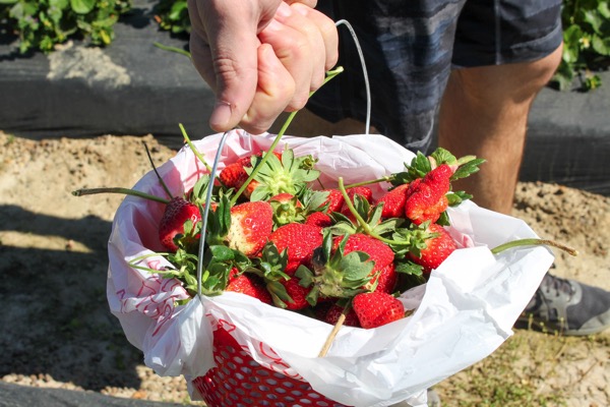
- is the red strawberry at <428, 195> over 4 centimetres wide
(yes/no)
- no
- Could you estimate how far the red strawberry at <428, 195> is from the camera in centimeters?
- Measured from the camera, the red strawberry at <428, 195> is 68.9 centimetres away.
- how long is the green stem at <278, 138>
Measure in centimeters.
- From one end to the other, the green stem at <278, 138> is roughly 11.3 centimetres.
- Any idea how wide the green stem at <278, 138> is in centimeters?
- A gripper closing on the green stem at <278, 138> needs an opening of about 0.3 centimetres.
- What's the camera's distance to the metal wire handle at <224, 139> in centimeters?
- The distance from the camera to the metal wire handle at <224, 139> is 66.7 centimetres.
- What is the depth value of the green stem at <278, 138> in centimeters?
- The depth of the green stem at <278, 138> is 73.2 centimetres.
